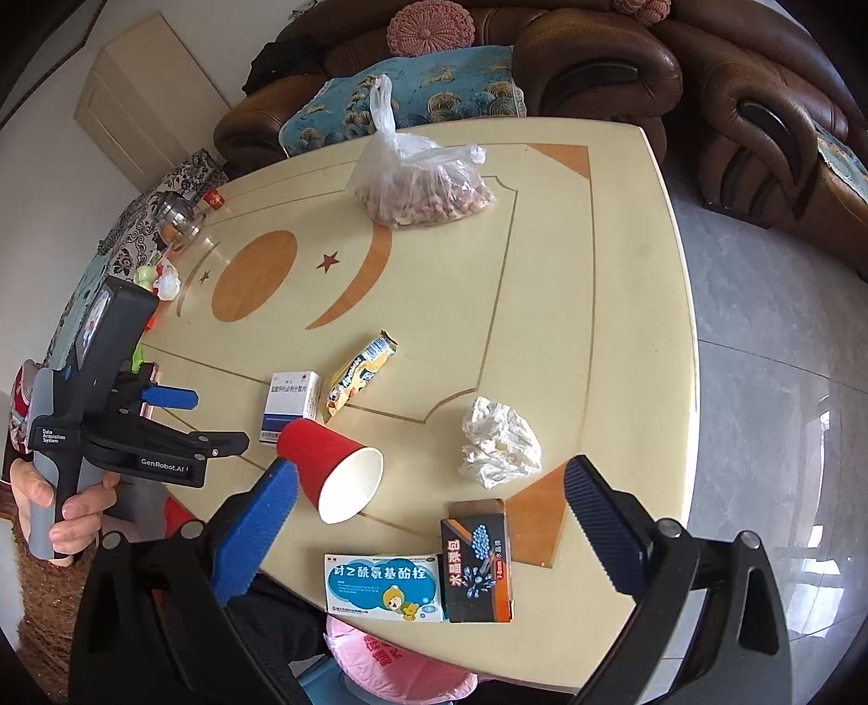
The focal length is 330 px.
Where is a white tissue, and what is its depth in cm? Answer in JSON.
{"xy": [504, 451], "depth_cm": 26.1}
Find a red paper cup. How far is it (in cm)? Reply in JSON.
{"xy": [339, 470], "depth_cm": 24.4}
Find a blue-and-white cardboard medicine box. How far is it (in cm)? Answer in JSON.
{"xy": [293, 392], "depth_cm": 34.1}
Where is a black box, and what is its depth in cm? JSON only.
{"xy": [477, 581], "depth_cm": 21.2}
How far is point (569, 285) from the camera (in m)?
0.318
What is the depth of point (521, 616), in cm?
21.1
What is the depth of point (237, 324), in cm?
46.0
